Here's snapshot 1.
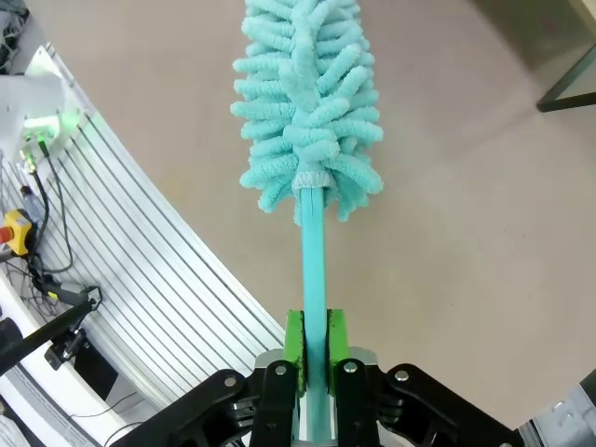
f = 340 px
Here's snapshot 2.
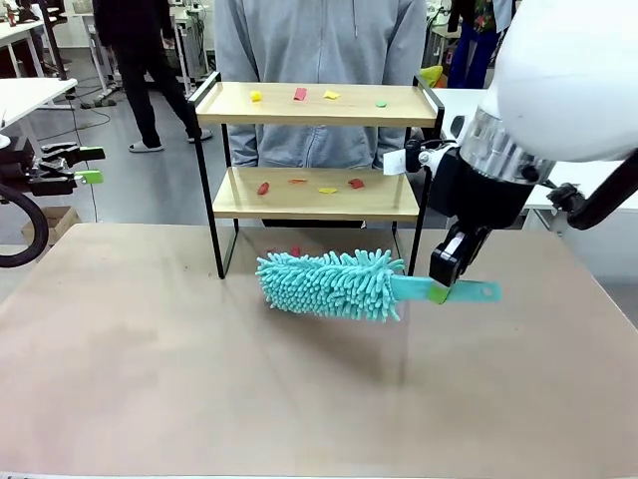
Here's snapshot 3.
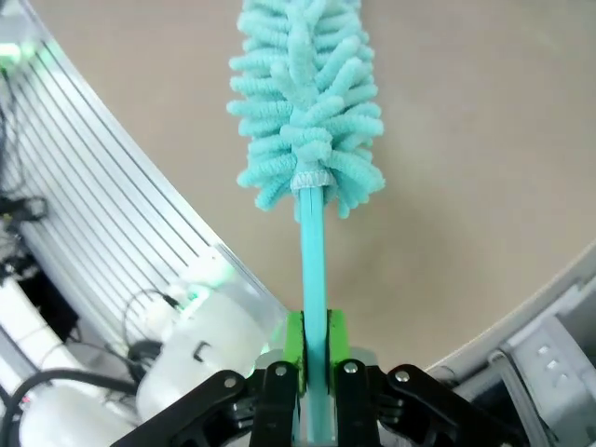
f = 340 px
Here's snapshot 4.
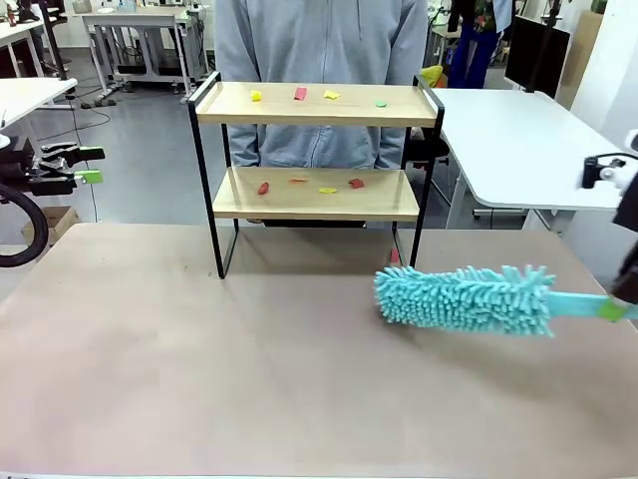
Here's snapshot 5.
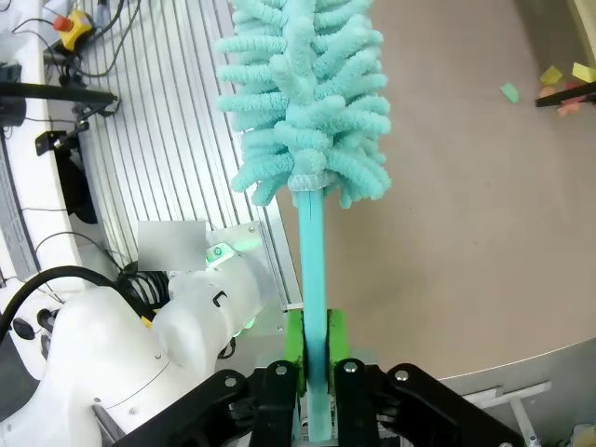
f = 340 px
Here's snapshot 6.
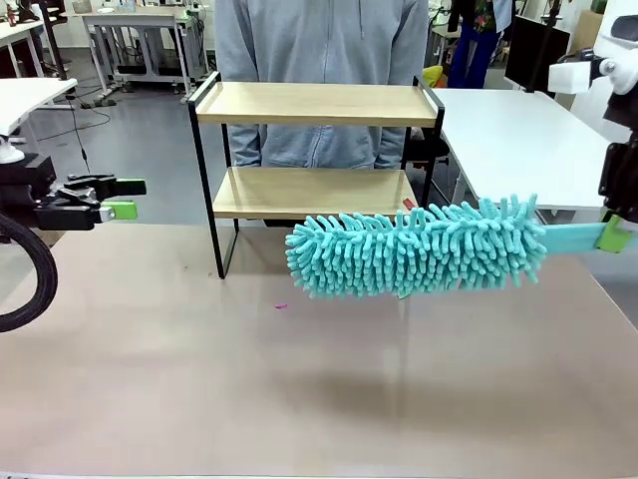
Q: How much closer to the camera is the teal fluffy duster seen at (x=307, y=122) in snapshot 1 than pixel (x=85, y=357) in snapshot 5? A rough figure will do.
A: 164 mm
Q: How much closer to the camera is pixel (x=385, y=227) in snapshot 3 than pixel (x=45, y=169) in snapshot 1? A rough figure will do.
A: 210 mm
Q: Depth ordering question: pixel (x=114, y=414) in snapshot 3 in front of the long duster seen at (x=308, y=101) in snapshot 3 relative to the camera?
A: nope
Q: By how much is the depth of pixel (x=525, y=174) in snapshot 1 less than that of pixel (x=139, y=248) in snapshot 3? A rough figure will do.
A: 256 mm
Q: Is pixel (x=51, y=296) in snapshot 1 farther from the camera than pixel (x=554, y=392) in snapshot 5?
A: nope
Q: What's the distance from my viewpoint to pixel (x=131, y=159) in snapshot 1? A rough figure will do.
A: 525 mm
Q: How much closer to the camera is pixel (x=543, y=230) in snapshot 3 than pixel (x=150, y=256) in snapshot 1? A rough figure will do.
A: 262 mm
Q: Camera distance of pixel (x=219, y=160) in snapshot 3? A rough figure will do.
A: 343 mm
